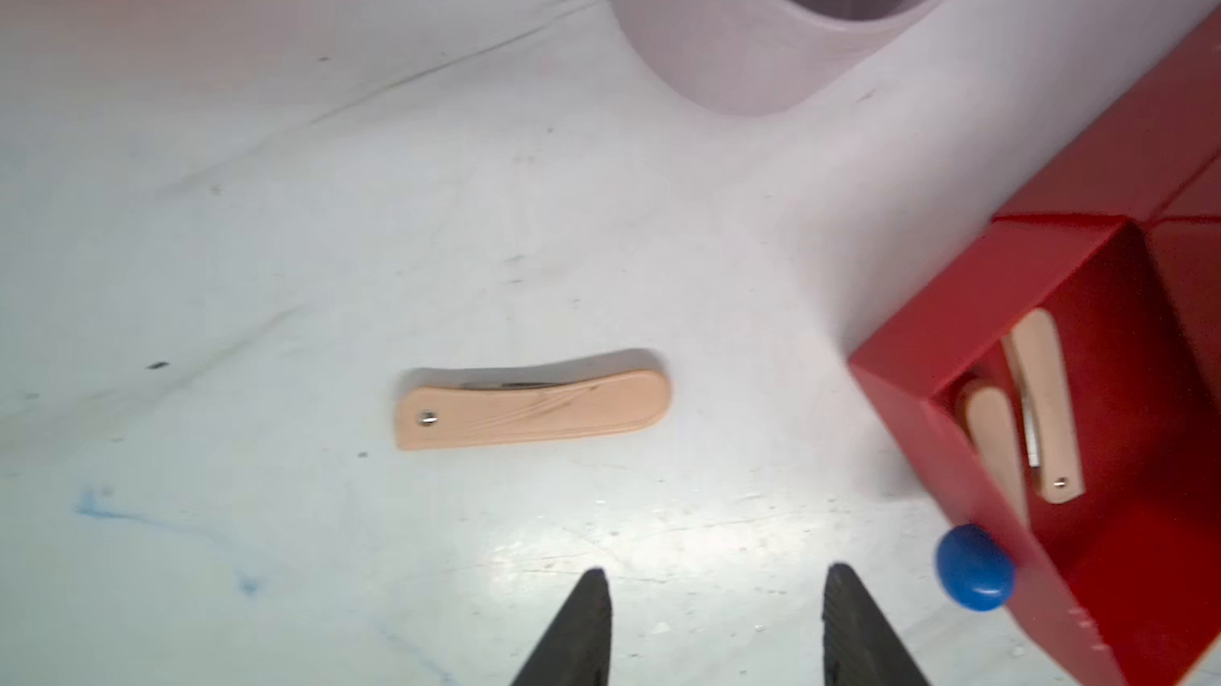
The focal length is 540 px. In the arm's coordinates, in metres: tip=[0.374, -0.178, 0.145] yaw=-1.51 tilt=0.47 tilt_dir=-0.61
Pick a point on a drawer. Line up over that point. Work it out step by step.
Drawer: pixel (1128, 473)
Going straight down, the gripper lands at: (599, 388)
Offset right in the picture ≈ 0.282 m
Offset up in the picture ≈ -0.068 m
Picture right, in the arm's axes = (cos(yaw), sin(yaw)) = (cos(-1.51), sin(-1.51)) = (0.061, -0.998)
Picture up, in the arm's axes = (-sin(yaw), cos(yaw)) = (0.998, 0.061)
Move = offset right * picture right + offset up * picture up = 0.282 * (0.061, -0.998) + (-0.068) * (0.998, 0.061) = (-0.051, -0.286) m
New position = tip + move = (0.374, -0.178) + (-0.051, -0.286) = (0.323, -0.464) m
Length of the move = sqrt((-0.051)^2 + (-0.286)^2) = 0.291 m
Already lined up (within 0.02 m)? 0.291 >= 0.02, so no
